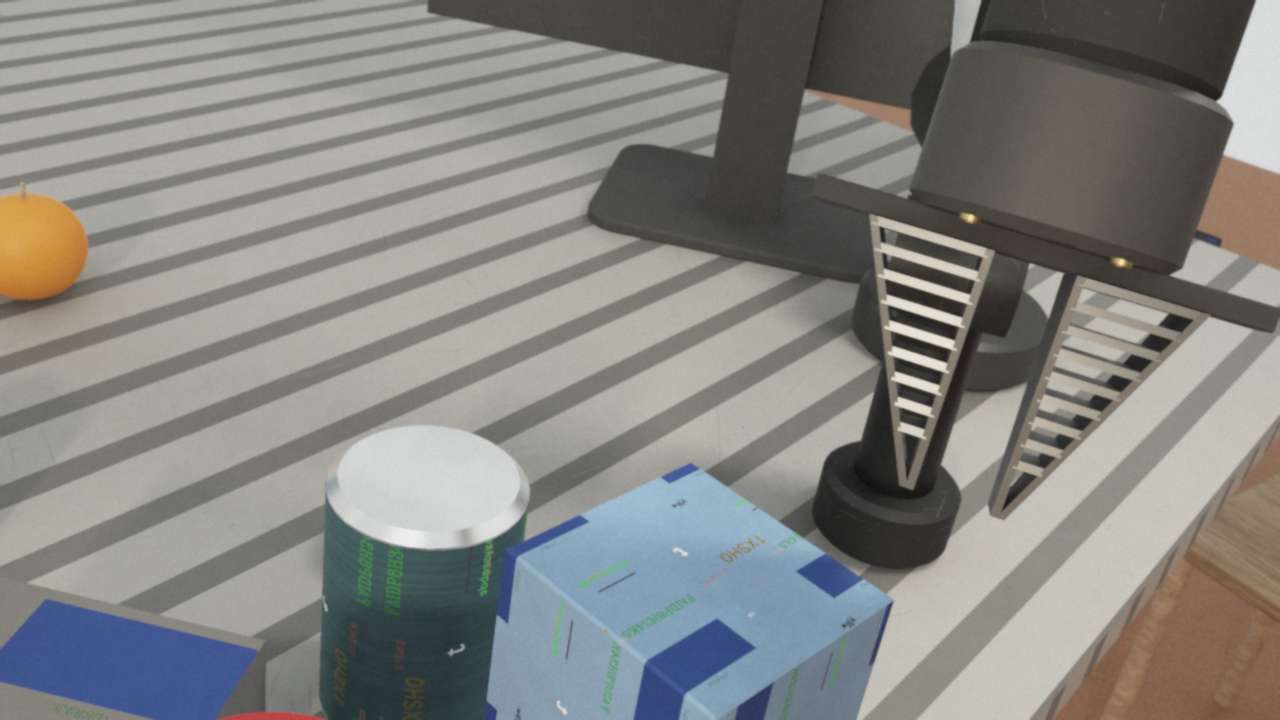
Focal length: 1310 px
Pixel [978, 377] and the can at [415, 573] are 465 mm apart.
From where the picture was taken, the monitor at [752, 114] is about 945 mm away.
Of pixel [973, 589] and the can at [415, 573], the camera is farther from pixel [973, 589].
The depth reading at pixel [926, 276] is 582 mm.
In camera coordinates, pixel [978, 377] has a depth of 814 mm.
